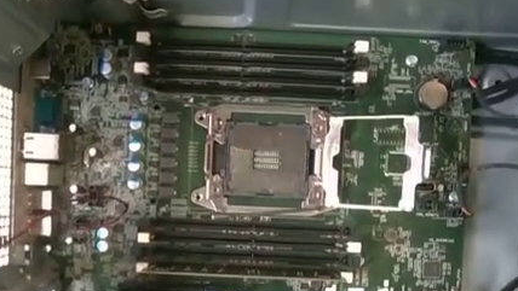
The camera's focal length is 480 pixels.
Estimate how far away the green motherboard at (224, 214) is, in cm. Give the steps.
Physical size: about 28.0 cm
Edges: (63, 214), (466, 214)
Apparent size = 466 - 63 = 403 px
Distance from the camera = focal length * physical size / apparent size = 480 * 28.0 / 403 = 33.3 cm
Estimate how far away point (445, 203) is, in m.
0.339
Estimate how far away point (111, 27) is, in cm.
33.5
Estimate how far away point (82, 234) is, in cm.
34.0
